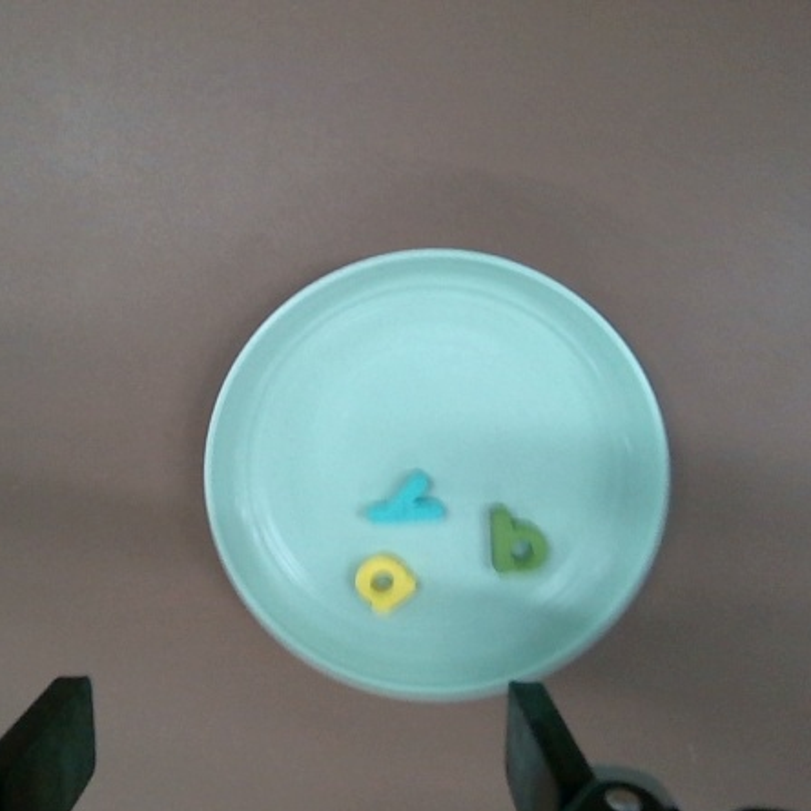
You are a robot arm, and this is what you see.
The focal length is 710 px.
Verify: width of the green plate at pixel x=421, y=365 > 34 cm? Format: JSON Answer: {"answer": false}
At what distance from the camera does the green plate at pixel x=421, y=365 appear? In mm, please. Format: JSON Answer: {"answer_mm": 316}
